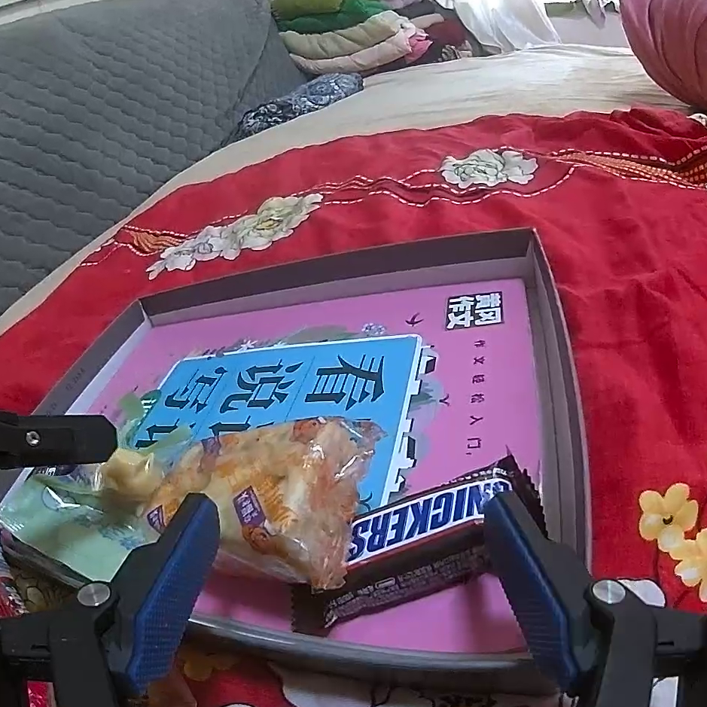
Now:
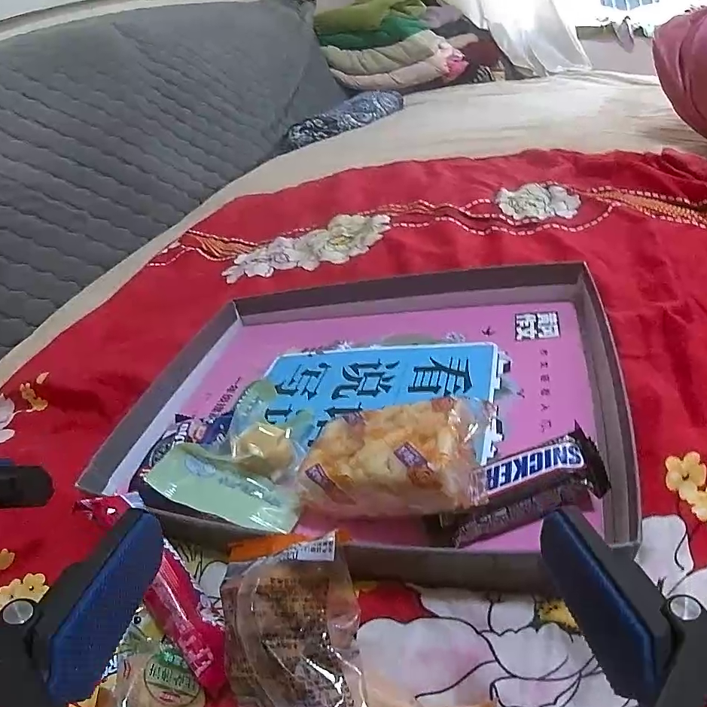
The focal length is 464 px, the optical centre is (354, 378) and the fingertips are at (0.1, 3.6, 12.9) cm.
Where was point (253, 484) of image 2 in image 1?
[113, 522]
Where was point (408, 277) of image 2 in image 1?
[329, 257]
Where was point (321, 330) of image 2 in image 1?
[228, 327]
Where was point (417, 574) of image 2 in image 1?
[284, 654]
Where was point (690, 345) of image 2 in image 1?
[674, 329]
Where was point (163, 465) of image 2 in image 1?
[17, 500]
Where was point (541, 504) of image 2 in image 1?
[449, 571]
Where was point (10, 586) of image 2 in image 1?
out of view
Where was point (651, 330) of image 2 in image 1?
[623, 311]
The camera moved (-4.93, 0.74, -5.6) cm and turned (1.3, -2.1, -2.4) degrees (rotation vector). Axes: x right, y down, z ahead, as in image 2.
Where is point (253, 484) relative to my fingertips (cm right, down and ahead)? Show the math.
Match in image 1: (113, 522)
Lens distortion: too large to triangulate
Estimated depth ≈ 23.8 cm
Right of the camera ≈ -5.4 cm
Down from the camera ≈ 5.7 cm
From the fingertips = (right, down, depth) − fingertips = (-5.4, 5.7, 23.8) − (0.1, 3.6, 12.9) = (-5.5, 2.1, 10.9) cm
Between the fingers? no
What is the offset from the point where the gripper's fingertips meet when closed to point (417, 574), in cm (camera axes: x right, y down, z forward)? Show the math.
Match in image 1: (284, 654)
Lens distortion: too large to triangulate
Estimated depth ≈ 17.6 cm
Right of the camera ≈ 2.6 cm
Down from the camera ≈ 8.0 cm
From the fingertips = (right, down, depth) − fingertips = (2.6, 8.0, 17.6) − (0.1, 3.6, 12.9) = (2.5, 4.4, 4.7) cm
Between the fingers? no
